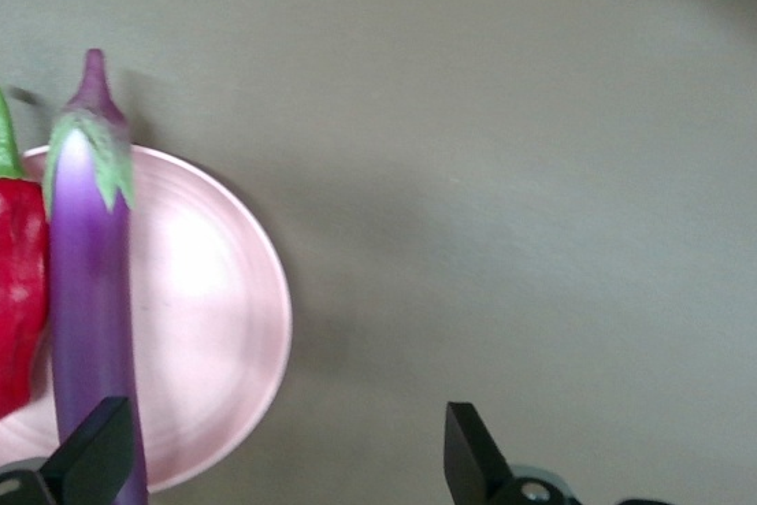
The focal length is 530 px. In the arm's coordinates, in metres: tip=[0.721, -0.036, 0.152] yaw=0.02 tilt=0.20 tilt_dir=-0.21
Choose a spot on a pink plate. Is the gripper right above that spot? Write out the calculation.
Pink plate: at (207, 279)
Spot straight below the gripper: (256, 308)
Offset right in the picture ≈ -0.027 m
Offset up in the picture ≈ 0.017 m
Picture right, in the arm's axes = (cos(yaw), sin(yaw)) = (cos(0.02), sin(0.02)) = (1.000, 0.020)
Picture up, in the arm's axes = (-sin(yaw), cos(yaw)) = (-0.020, 1.000)
Move = offset right · picture right + offset up · picture up = -0.027 · (1.000, 0.020) + 0.017 · (-0.020, 1.000) = (-0.027, 0.016) m
New position = tip + move = (0.721, -0.036) + (-0.027, 0.016) = (0.694, -0.020) m
Distance to move = √((-0.027)² + 0.016²) = 0.031 m
Lined up (within 0.02 m)? 0.031 ≥ 0.02, so no
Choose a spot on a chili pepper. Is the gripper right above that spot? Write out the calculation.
Chili pepper: at (0, 211)
Spot straight below the gripper: (256, 308)
Offset right in the picture ≈ -0.116 m
Offset up in the picture ≈ 0.063 m
Picture right, in the arm's axes = (cos(yaw), sin(yaw)) = (cos(0.02), sin(0.02)) = (1.000, 0.020)
Picture up, in the arm's axes = (-sin(yaw), cos(yaw)) = (-0.020, 1.000)
Move = offset right · picture right + offset up · picture up = -0.116 · (1.000, 0.020) + 0.063 · (-0.020, 1.000) = (-0.117, 0.061) m
New position = tip + move = (0.721, -0.036) + (-0.117, 0.061) = (0.604, 0.025) m
Distance to move = √((-0.117)² + 0.061²) = 0.132 m
Lined up (within 0.02 m)? 0.132 ≥ 0.02, so no
